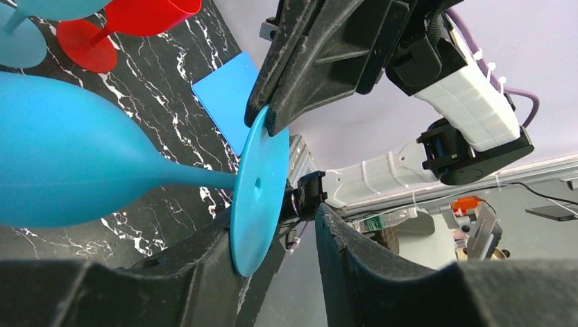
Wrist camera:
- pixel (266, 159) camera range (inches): 5.1
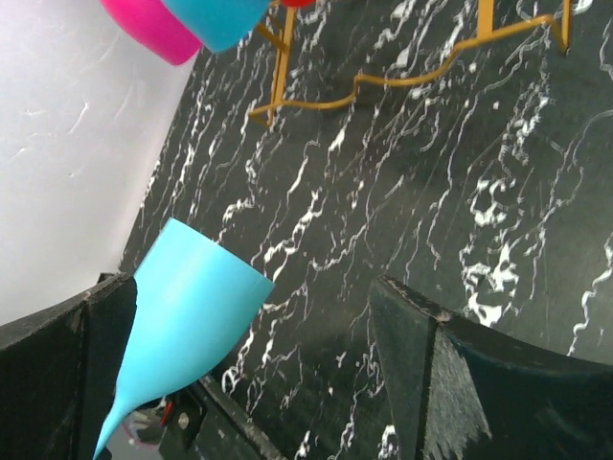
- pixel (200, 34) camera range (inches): 13.1
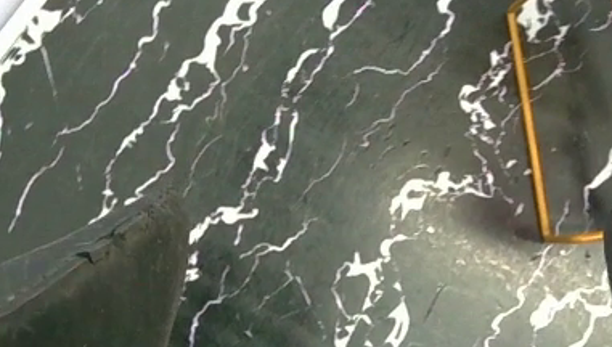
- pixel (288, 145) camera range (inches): 16.6
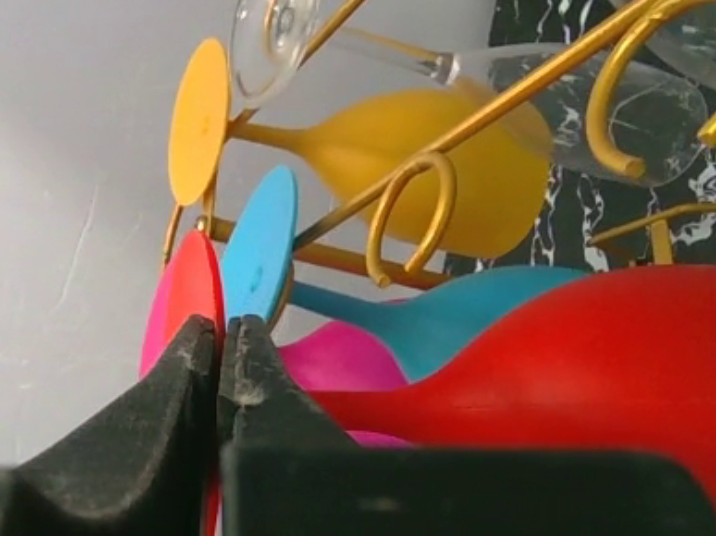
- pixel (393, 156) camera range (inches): 14.2
